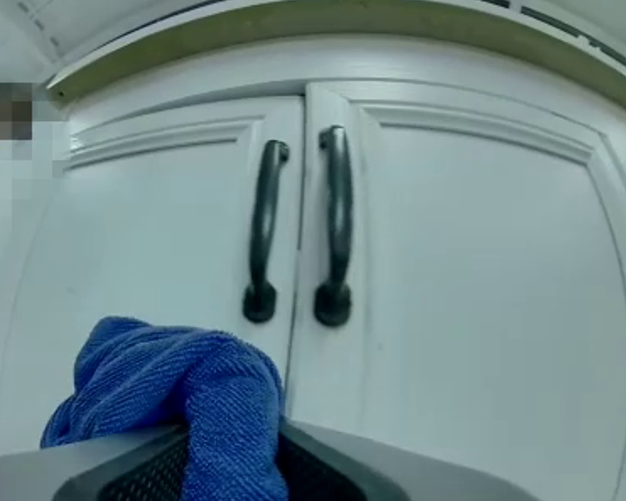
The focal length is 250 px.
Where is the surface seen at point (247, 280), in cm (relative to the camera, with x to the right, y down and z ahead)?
(-3.3, 1.5, 12.5)

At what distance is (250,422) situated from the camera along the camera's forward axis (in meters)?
0.07

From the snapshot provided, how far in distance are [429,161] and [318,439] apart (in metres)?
0.16

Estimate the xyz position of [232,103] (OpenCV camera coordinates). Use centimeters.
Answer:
(-5.8, -11.9, 18.6)

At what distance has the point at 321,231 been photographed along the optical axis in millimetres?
134

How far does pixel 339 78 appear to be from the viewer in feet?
0.63

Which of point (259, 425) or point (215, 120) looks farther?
point (215, 120)

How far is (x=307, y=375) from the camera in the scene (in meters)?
0.11

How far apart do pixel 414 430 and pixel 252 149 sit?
0.18 m

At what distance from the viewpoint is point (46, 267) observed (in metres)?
0.13

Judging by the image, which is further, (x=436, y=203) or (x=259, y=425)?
(x=436, y=203)

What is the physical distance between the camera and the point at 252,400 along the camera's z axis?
7.8cm

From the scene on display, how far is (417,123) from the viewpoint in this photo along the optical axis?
0.17 meters

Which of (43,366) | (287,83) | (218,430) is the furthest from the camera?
(287,83)

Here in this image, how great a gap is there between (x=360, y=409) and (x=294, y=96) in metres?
0.21

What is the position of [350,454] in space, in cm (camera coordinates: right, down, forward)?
(1.5, 6.2, 6.6)

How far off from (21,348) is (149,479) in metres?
0.18

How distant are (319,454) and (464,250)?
12.1 cm

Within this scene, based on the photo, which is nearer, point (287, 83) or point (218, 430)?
point (218, 430)

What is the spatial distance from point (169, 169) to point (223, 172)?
4.5 centimetres

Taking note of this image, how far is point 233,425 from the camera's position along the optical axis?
0.226 feet

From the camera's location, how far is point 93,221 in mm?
146

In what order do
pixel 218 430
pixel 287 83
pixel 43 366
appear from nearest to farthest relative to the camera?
pixel 218 430 < pixel 43 366 < pixel 287 83
